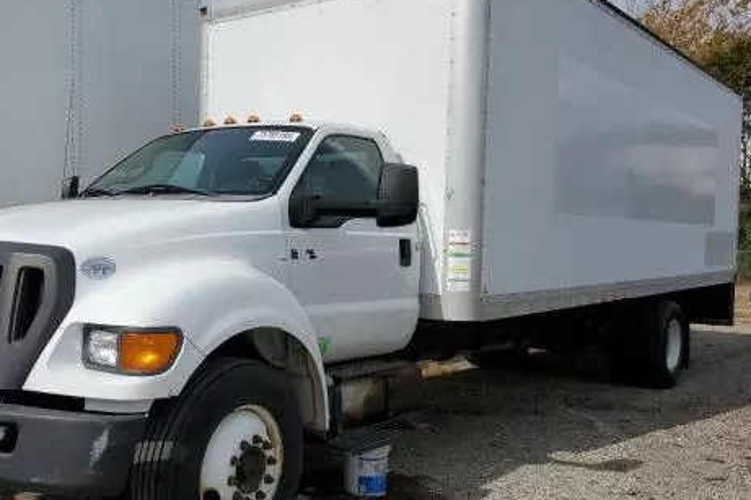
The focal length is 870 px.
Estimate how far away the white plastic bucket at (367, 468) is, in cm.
490.2
